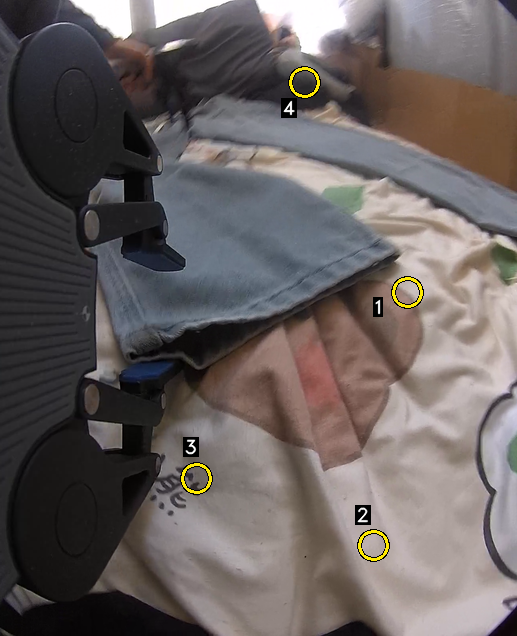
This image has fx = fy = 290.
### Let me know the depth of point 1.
Approx. 18.0 cm

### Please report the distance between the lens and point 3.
Approx. 11.3 cm

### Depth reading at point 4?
Approx. 64.9 cm

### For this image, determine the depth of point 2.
Approx. 8.1 cm

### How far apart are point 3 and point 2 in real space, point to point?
Approx. 8.1 cm

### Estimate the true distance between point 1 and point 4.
Approx. 80.8 cm

